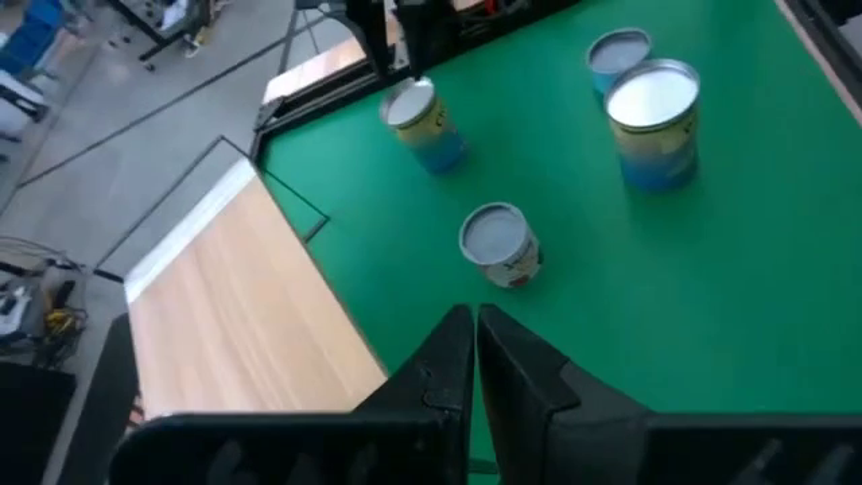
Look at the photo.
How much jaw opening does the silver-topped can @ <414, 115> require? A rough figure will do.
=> 6 cm
